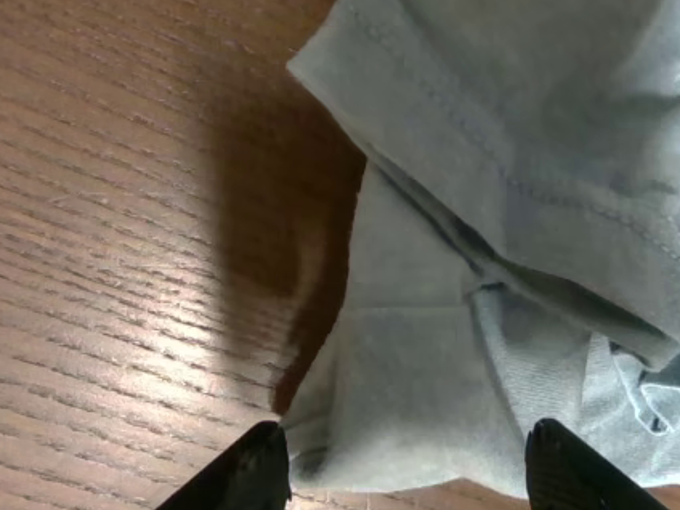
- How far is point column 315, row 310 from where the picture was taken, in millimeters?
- ~125 mm
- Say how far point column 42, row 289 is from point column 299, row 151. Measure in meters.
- ~0.063 m
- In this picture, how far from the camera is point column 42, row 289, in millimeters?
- ~120 mm
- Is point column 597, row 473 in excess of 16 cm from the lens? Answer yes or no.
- No
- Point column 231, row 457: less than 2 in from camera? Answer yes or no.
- No
